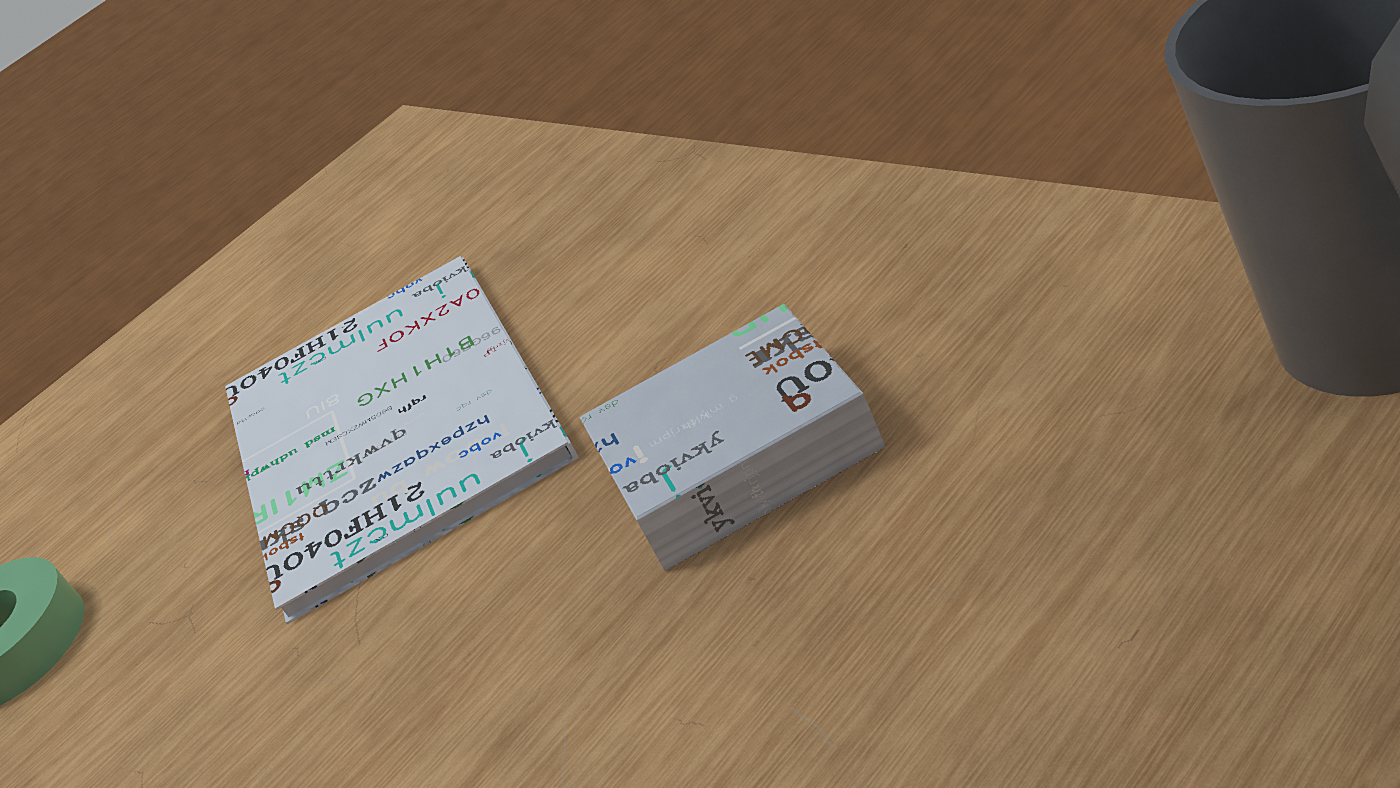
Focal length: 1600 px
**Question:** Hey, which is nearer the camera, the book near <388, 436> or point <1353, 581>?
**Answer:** Closer: point <1353, 581>

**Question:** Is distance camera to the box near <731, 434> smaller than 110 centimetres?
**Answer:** yes

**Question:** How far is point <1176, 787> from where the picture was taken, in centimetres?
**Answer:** Roughly 40.6 centimetres.

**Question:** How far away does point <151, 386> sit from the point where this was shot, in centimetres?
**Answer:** The camera is 79.8 centimetres from point <151, 386>.

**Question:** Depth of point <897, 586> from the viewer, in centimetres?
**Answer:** About 49.8 centimetres.

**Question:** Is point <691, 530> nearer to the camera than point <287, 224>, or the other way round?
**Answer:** Going with point <691, 530>.

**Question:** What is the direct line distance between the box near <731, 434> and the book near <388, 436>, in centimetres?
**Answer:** About 18.1 centimetres apart.

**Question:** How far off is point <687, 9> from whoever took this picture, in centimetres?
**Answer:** About 310.9 centimetres from the camera.

